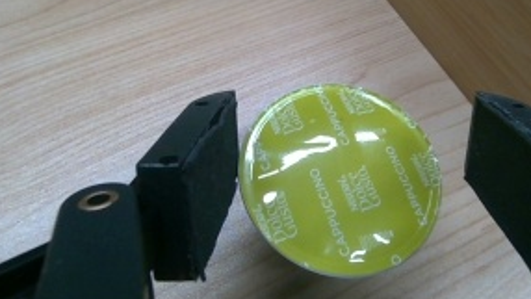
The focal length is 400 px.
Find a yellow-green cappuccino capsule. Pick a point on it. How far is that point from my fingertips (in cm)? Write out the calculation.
Where the fingertips would meet: at (348, 125), depth ~ 11.4 cm
Yellow-green cappuccino capsule: at (342, 177), depth ~ 8.6 cm
Ahead = object depth - fingertip depth = 8.6 - 11.4 = -2.8 cm
Right of the fingertips ~ -0.3 cm
Down from the fingertips ~ 0.9 cm
Distance = sqrt(ahead**2 + right**2 + down**2) = sqrt((-2.8)**2 + (-0.3)**2 + 0.9**2) = 3.0 cm
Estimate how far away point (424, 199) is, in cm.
8.6
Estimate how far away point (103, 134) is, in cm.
14.2
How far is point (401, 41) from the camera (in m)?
0.182
